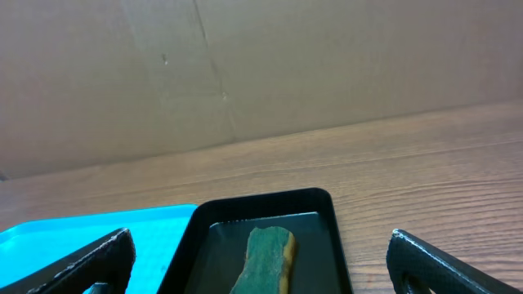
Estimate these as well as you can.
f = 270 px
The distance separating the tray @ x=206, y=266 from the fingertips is 0.26 meters.
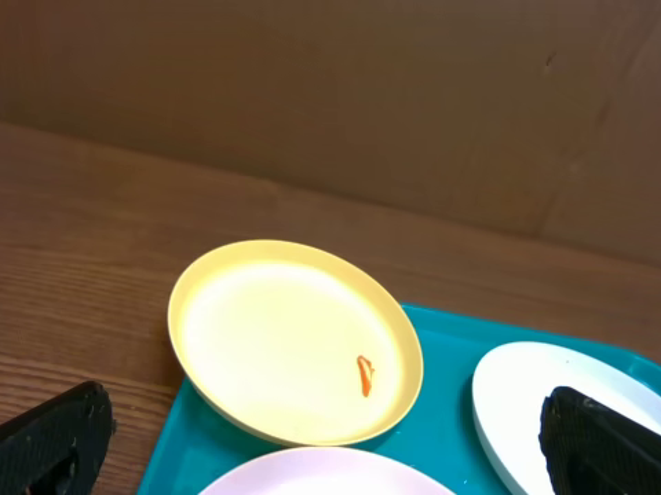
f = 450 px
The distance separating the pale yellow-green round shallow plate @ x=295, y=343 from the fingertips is 0.24 meters.
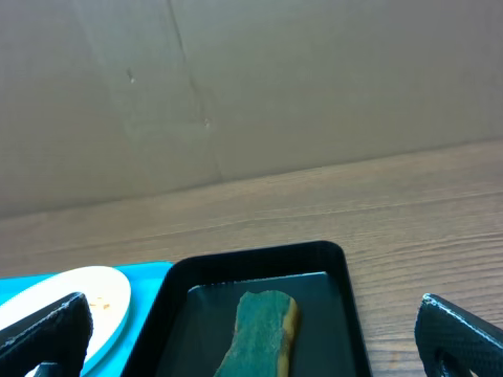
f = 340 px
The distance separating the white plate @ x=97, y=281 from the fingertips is 0.37 meters.
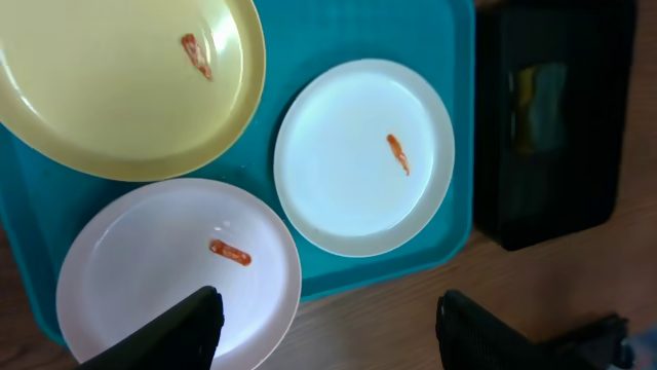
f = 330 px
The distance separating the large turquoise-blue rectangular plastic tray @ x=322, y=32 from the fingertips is 0.26 meters.
